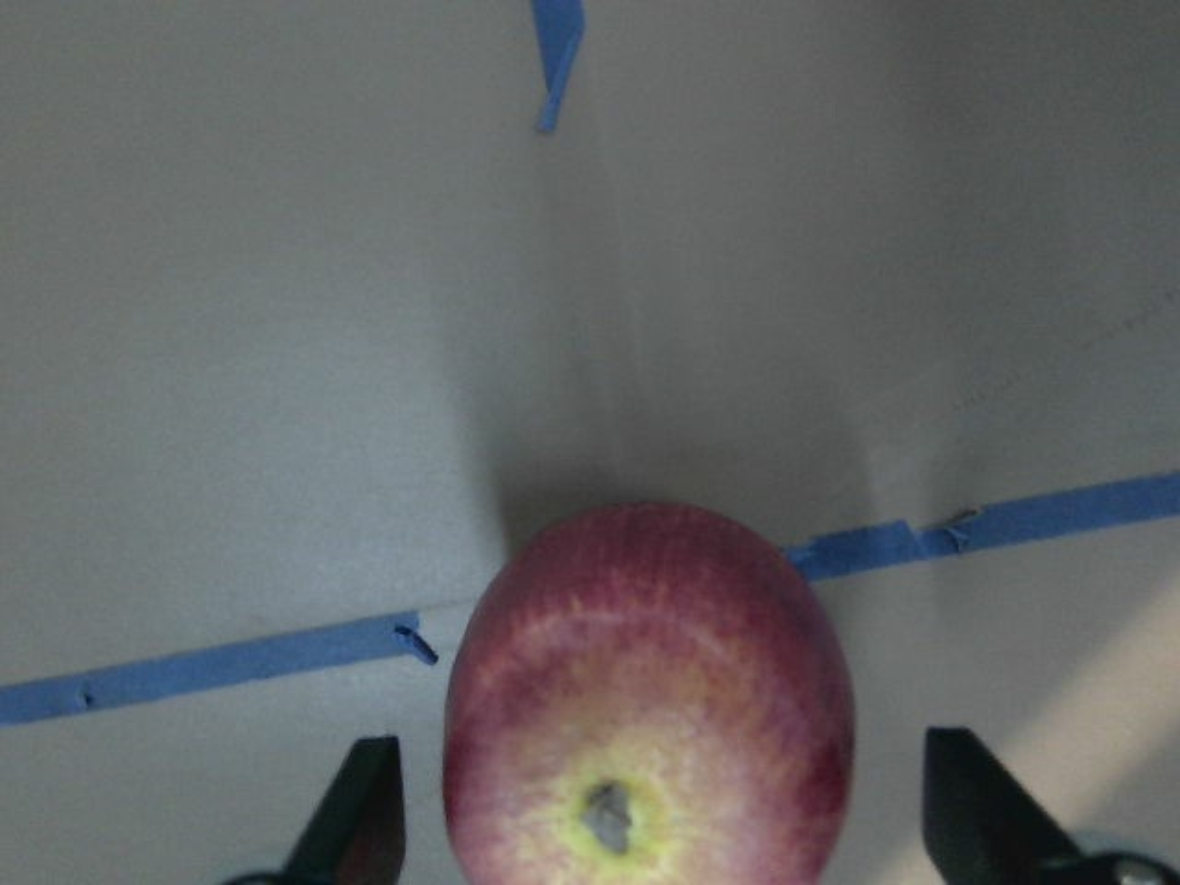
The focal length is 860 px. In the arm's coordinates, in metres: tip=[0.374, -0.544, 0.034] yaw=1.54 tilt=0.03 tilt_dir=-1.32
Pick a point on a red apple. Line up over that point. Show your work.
Red apple: pixel (649, 701)
Where the gripper would land: (656, 751)
Gap right in the picture: about -0.002 m
Gap up in the picture: about 0.023 m
Picture right, in the arm's axes = (cos(yaw), sin(yaw)) = (cos(1.54), sin(1.54)) = (0.031, 1.000)
Picture up, in the arm's axes = (-sin(yaw), cos(yaw)) = (-1.000, 0.031)
Move = gap right * picture right + gap up * picture up = -0.002 * (0.031, 1.000) + 0.023 * (-1.000, 0.031) = (-0.023, -0.001) m
New position = tip + move = (0.374, -0.544) + (-0.023, -0.001) = (0.351, -0.545) m
Distance to move = sqrt((-0.023)^2 + (-0.001)^2) = 0.023 m
Already lined up (within 0.02 m)? 0.023 >= 0.02, so no
